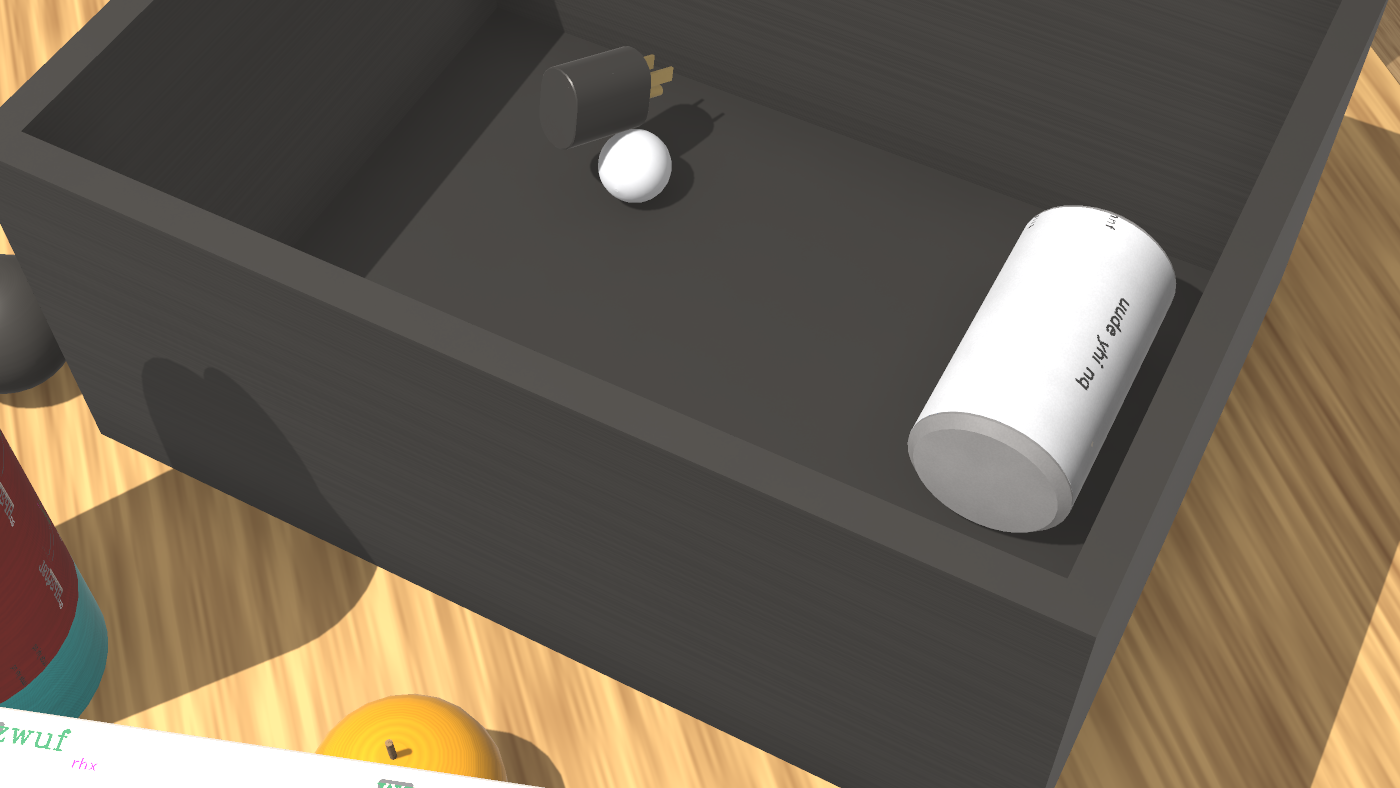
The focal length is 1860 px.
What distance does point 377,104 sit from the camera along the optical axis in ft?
2.717

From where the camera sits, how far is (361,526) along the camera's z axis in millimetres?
696

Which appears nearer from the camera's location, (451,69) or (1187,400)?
(1187,400)

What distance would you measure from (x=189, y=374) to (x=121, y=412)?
0.244 feet

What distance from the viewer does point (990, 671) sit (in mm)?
548

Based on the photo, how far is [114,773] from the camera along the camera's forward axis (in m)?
0.443

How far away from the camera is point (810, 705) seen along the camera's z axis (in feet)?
2.047

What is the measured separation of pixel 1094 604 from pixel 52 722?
27.4 cm

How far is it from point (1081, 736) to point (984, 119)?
0.887 feet

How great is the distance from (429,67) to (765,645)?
0.373m

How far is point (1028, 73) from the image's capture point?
2.499 feet

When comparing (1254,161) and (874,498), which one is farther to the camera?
(1254,161)

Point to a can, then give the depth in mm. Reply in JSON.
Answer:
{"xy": [1043, 370], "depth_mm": 684}

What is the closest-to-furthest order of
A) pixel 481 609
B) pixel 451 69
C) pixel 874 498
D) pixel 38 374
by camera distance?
pixel 874 498
pixel 481 609
pixel 38 374
pixel 451 69

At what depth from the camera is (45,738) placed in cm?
44.8

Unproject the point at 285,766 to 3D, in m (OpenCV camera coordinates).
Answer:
(-0.099, 0.089, 0.443)

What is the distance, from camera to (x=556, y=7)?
34.46 inches

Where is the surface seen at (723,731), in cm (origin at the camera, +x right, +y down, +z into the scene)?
(0.9, 12.3, 67.5)
